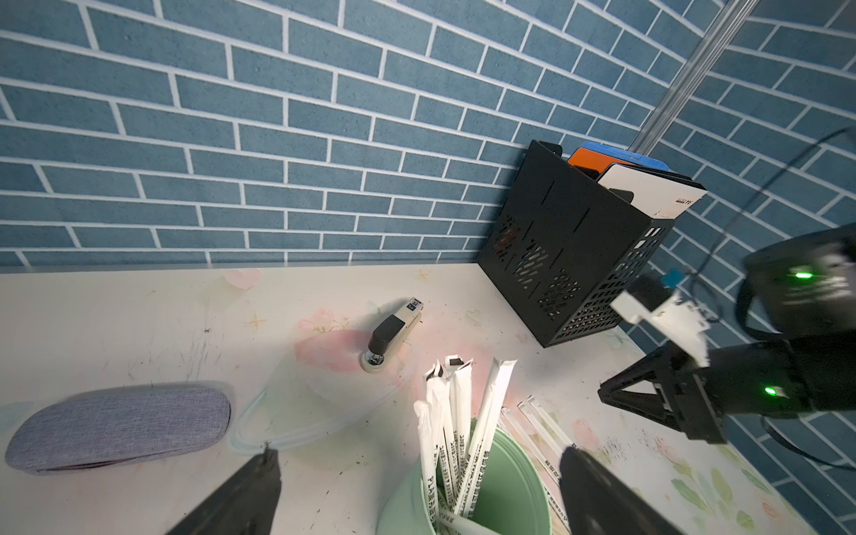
To widen the gap between the mint-green cup at (512, 509) and the grey pouch at (120, 426), which way in the picture should the mint-green cup at (512, 509) be slid, left or right? -> Right.
If the robot must leave behind whichever item appears nearer the top of the photo, which of the mint-green cup at (512, 509) or the grey pouch at (120, 426) does it take? -> The mint-green cup.
If you stood in front of the camera looking at it, would the grey pouch at (120, 426) be on your left? -> No.
